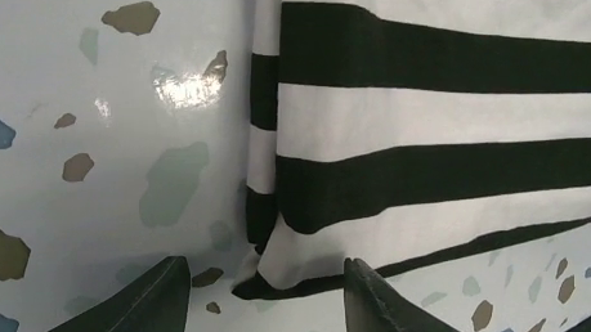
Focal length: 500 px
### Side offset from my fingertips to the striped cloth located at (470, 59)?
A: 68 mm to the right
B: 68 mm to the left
A

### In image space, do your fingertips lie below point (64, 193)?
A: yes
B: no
A

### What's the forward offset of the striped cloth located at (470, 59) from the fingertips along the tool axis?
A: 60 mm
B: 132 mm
A

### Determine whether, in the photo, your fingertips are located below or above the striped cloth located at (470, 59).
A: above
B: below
B

